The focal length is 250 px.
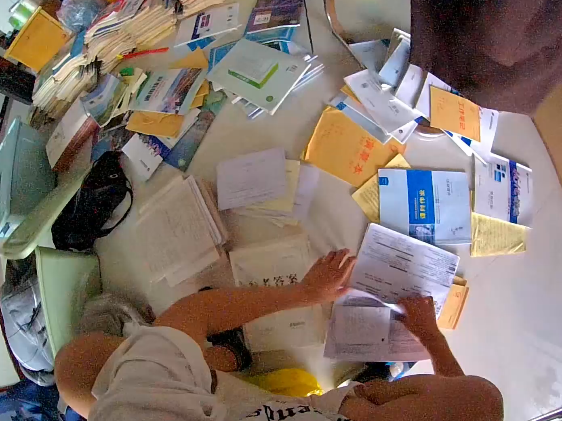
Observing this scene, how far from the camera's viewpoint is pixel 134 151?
0.766 m

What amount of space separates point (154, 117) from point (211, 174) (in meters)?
0.346

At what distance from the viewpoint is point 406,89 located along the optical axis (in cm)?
59.6

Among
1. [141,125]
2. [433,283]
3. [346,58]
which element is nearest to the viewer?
[433,283]

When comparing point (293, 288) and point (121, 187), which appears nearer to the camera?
point (293, 288)

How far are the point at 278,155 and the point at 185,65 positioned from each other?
557mm

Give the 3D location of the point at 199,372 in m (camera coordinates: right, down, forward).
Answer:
(-0.097, 0.198, 0.242)

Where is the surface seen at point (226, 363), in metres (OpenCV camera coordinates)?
(-0.152, 0.441, 0.605)

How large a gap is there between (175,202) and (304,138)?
15.86 inches

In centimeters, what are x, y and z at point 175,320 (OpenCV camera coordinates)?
(-30.5, 32.3, 62.9)

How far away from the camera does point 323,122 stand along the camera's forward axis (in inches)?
26.58

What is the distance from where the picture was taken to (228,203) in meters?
0.665

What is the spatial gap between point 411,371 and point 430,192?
0.503m

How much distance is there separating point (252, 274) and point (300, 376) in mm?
329

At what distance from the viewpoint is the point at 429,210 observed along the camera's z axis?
601 mm

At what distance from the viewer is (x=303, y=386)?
1.870 feet

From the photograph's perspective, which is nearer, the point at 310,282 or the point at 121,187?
the point at 310,282

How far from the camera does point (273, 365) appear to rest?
0.593m

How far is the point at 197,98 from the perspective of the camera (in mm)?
749

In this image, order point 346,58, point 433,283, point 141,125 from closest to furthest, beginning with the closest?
point 433,283 < point 346,58 < point 141,125

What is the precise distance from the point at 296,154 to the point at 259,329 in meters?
0.493

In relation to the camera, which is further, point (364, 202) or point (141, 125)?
point (141, 125)

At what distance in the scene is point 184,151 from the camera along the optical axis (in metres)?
0.736
